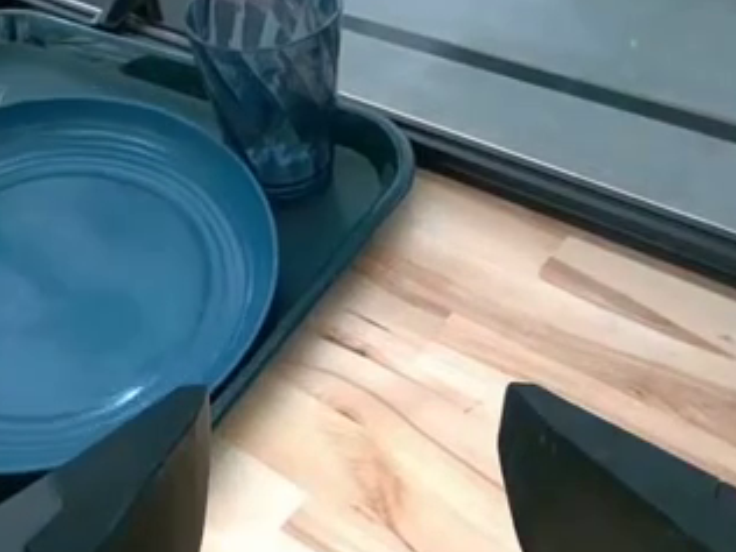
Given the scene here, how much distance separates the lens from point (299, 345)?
410mm

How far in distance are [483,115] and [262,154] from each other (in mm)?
1918

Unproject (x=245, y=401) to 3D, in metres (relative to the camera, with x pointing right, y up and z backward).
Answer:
(-0.064, -0.065, -0.385)

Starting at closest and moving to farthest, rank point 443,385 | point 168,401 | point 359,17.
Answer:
point 168,401 → point 443,385 → point 359,17

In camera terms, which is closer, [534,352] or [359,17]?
[534,352]

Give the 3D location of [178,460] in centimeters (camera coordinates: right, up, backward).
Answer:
(-2.1, -2.1, -8.3)

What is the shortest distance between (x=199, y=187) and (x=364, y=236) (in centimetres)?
10.9

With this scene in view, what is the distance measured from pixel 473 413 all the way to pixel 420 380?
32mm

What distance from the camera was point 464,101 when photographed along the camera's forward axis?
7.700ft

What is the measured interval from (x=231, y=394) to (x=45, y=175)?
207 mm

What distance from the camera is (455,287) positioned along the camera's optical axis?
0.437 m

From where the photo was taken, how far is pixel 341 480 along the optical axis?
0.354 metres

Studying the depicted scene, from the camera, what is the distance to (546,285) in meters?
0.436

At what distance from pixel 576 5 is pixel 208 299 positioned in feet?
8.579

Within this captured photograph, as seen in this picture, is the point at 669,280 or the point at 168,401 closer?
the point at 168,401

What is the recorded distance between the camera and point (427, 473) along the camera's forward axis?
356 mm

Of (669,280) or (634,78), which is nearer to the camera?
(669,280)

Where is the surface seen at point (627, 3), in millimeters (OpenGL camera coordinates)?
(884, 938, -2715)

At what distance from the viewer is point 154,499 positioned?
74mm

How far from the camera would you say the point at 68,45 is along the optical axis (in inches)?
25.14

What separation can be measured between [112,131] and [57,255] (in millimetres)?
86

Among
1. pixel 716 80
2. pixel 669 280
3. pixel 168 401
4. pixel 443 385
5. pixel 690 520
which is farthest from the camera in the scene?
pixel 716 80

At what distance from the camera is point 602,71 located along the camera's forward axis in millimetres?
2429
